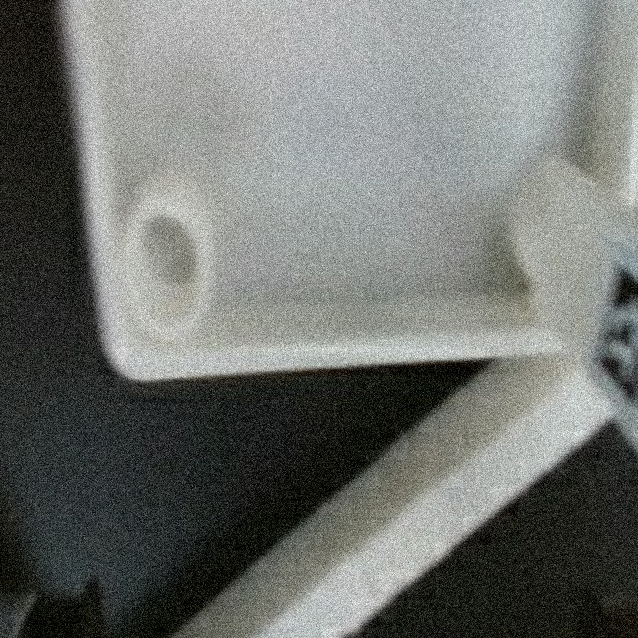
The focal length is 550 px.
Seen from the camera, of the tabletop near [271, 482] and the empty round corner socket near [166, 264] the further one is the tabletop.
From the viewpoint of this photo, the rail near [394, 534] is 25 centimetres away.
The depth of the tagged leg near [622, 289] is 18 centimetres.
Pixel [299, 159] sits 23 centimetres from the camera.
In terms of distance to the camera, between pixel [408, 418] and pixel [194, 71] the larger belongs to pixel [408, 418].
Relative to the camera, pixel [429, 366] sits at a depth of 26 centimetres.
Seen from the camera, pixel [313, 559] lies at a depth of 26 centimetres.
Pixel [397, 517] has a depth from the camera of 25 centimetres.
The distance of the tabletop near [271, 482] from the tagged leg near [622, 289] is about 16 centimetres.
